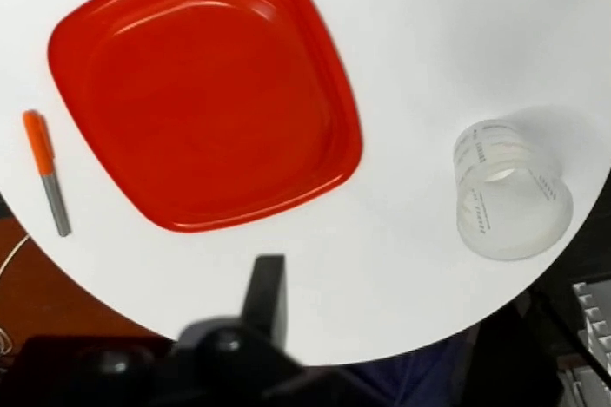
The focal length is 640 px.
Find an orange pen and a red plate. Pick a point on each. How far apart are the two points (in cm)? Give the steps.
Orange pen: at (46, 173), depth ≈ 63.5 cm
Red plate: at (209, 93), depth ≈ 57.5 cm
Offset in the image plane ≈ 18.7 cm
Depth offset = 63.5 - 57.5 = 6.0 cm
Distance = sqrt(offset in the image plane^2 + depth offset^2) = sqrt(18.7^2 + 6.0^2) = 19.6 cm
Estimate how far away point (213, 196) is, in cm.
63.9
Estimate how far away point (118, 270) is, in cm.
70.7
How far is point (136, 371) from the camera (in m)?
0.105
